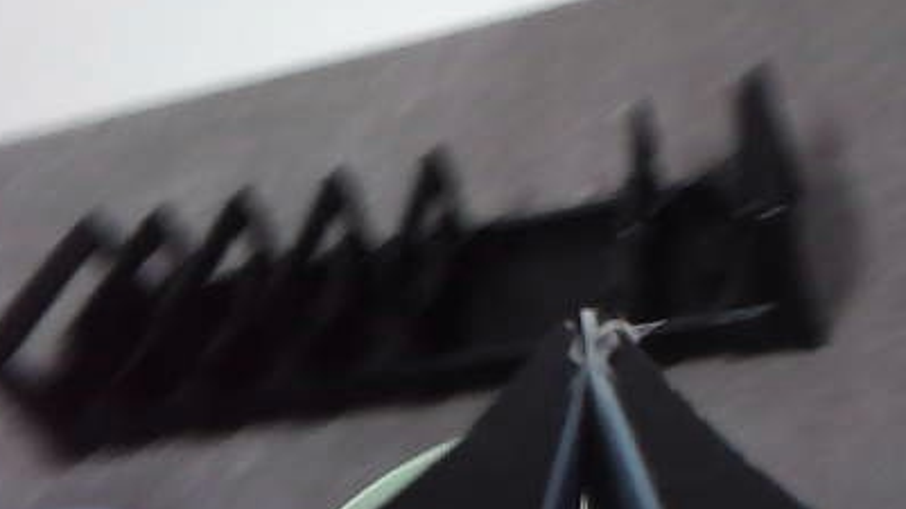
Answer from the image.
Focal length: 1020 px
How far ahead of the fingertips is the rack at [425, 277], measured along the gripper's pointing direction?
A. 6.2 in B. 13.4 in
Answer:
B.
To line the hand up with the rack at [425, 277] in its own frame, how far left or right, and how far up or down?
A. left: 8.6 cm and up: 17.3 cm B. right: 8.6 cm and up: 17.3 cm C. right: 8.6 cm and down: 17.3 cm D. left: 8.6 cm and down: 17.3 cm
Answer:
D.
